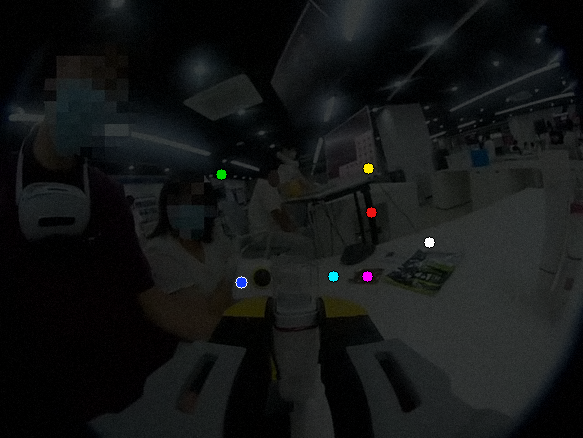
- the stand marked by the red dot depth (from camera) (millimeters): 796
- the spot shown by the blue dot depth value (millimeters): 220
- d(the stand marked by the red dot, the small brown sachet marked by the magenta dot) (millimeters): 502
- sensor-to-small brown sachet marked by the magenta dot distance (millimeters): 350
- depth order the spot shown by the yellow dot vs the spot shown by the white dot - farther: spot shown by the yellow dot
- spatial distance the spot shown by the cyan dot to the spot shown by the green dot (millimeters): 5163
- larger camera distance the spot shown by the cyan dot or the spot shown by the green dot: spot shown by the green dot
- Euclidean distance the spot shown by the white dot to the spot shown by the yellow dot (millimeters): 320
